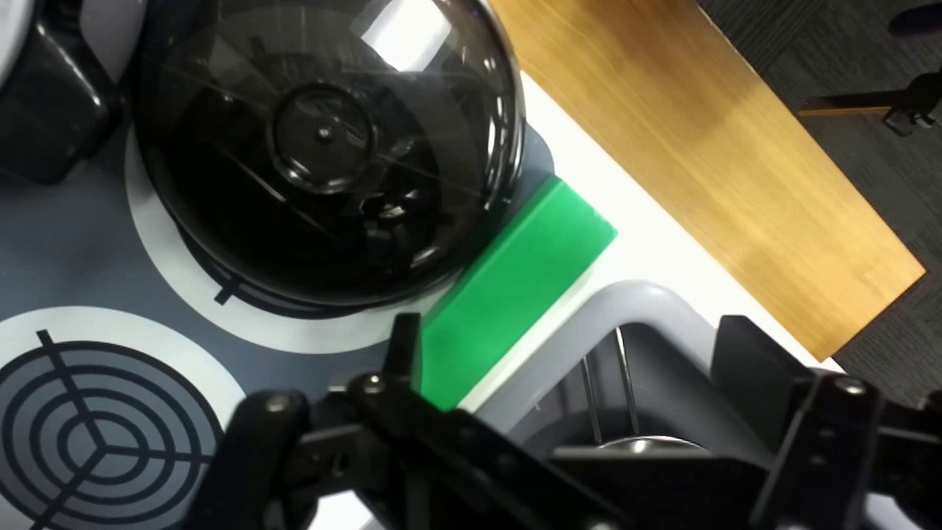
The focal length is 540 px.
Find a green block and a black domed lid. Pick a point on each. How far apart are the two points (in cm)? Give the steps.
Green block: at (507, 295), depth ≈ 18.4 cm
Black domed lid: at (324, 242), depth ≈ 17.9 cm
Difference in the image plane ≈ 6.3 cm
Depth difference = 18.4 - 17.9 = 0.5 cm
Total distance = √(difference in the image plane² + depth difference²) = √(6.3² + 0.5²) = 6.3 cm
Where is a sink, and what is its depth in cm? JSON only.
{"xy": [640, 298], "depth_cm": 20.2}
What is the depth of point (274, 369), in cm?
20.4
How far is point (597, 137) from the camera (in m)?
0.699
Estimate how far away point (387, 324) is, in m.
0.203
